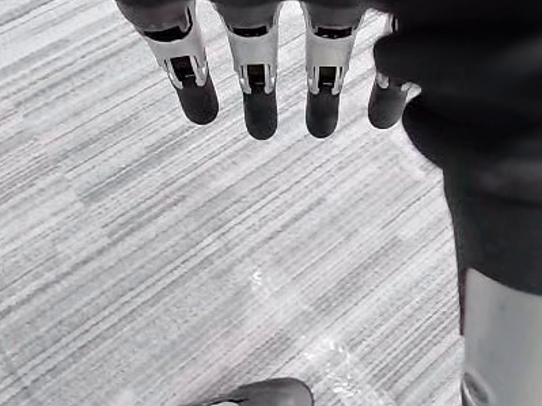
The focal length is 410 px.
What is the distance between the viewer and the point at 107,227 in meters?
0.62

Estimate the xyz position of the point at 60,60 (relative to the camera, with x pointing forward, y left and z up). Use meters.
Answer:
(0.734, 0.348, 0.236)

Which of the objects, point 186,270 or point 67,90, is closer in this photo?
point 186,270

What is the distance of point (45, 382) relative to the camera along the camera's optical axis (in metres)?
0.54

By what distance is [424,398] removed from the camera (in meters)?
0.54

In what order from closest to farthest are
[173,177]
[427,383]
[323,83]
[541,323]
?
1. [541,323]
2. [323,83]
3. [427,383]
4. [173,177]

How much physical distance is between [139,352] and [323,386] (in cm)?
25.4

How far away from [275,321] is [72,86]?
505 millimetres

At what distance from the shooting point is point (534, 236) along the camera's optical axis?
0.06 metres

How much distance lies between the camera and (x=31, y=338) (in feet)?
1.83

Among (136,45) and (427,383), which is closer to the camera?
(427,383)

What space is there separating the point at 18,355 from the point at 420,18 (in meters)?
0.64

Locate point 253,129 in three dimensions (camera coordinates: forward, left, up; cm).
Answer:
(20.2, 0.8, 3.5)

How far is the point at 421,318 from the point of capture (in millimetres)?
585

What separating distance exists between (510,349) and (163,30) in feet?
0.40

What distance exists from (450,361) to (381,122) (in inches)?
20.10

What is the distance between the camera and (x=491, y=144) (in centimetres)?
5.9

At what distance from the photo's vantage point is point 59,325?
567 mm

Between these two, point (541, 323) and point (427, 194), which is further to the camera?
point (427, 194)

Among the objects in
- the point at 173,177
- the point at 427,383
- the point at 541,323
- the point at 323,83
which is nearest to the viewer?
the point at 541,323

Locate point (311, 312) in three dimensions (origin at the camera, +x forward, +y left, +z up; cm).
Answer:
(58.1, -6.0, -15.9)

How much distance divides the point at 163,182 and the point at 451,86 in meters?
0.62

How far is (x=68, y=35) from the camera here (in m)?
0.76
